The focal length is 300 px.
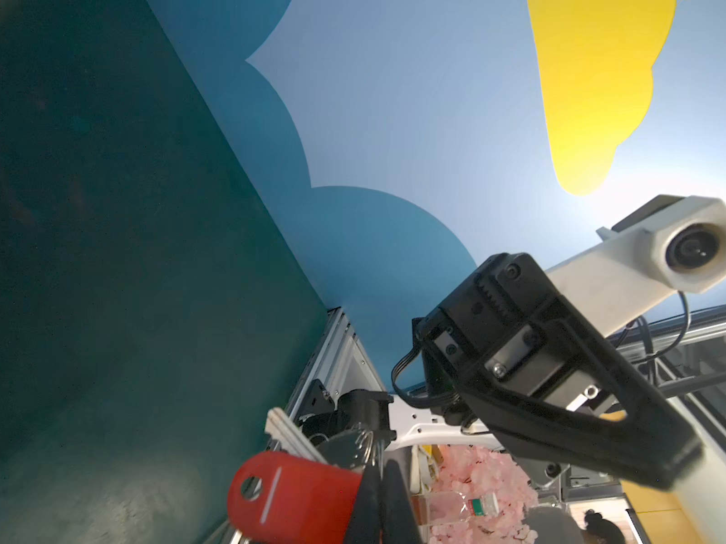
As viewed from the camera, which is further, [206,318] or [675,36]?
[675,36]

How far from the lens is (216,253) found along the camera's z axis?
44.3 cm

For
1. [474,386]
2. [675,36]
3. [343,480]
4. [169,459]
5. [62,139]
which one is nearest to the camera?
[343,480]

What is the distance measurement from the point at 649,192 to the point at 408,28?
1.583ft

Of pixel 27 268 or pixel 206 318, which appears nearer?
pixel 27 268

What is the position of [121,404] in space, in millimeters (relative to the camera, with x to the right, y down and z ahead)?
(-218, 113, 279)

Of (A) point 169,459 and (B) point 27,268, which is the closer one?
(B) point 27,268

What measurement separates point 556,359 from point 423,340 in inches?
2.63

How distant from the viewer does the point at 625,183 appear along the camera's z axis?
52.1 cm

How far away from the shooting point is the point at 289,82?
0.548 metres

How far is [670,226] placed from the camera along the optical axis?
134 mm

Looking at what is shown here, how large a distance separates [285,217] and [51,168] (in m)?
0.357

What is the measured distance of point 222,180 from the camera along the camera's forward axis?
0.507 m

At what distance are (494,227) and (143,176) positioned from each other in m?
0.557

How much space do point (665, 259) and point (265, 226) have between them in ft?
1.764

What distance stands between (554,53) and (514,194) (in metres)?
0.195

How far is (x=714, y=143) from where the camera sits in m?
0.477

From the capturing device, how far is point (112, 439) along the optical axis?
0.263 metres

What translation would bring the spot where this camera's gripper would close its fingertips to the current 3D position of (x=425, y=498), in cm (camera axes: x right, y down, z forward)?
(15.1, 46.1, 60.7)

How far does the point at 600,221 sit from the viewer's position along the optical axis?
1.818 ft

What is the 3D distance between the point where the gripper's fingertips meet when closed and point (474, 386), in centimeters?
7.7

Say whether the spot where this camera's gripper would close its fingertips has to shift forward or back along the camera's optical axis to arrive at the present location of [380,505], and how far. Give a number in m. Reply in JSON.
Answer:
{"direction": "back", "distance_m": 0.019}

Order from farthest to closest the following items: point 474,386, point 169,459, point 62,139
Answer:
point 62,139, point 169,459, point 474,386

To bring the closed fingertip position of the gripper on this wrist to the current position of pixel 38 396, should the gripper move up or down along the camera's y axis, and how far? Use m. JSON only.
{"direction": "down", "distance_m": 0.029}

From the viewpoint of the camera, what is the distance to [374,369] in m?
0.772

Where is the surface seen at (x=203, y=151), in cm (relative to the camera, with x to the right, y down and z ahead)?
(-24.0, -16.6, 49.1)

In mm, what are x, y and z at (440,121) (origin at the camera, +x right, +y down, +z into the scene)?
(134, -234, 535)
